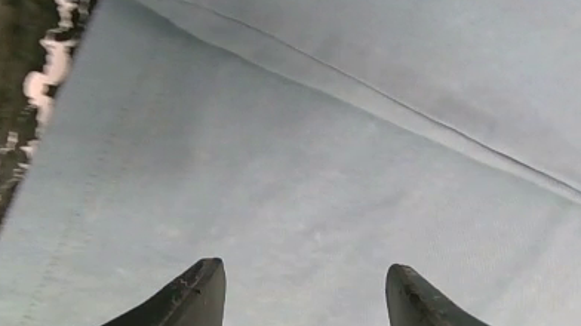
The fabric @ (558, 8) lies to the gripper's right.
Measured from the camera, the fabric @ (558, 8) is 7.3 in away.
